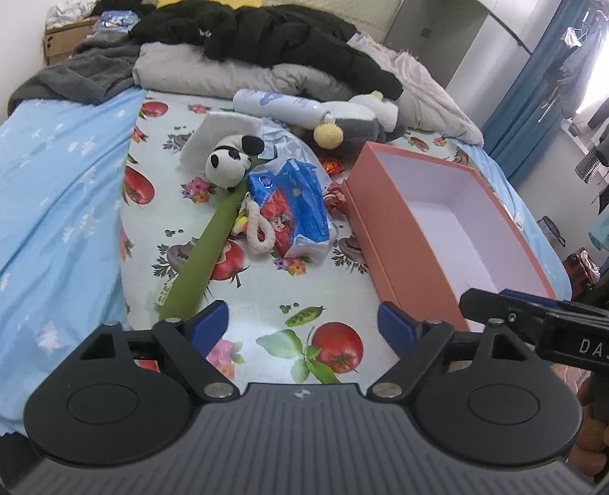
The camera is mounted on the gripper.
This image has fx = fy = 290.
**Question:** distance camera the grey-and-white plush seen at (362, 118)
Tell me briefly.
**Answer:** The depth is 0.550 meters.

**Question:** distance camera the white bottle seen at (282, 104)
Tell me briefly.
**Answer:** The depth is 0.525 meters.

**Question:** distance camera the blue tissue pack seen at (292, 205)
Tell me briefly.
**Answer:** The depth is 0.427 meters.

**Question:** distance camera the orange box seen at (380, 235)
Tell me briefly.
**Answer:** The depth is 0.415 meters.

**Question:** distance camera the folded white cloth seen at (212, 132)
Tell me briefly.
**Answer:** The depth is 0.410 meters.

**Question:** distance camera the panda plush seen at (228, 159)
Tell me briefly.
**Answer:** The depth is 0.383 meters.

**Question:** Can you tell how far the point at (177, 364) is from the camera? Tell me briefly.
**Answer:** It's 0.065 meters away.

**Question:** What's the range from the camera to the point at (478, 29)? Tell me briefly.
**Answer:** I'd estimate 1.352 meters.

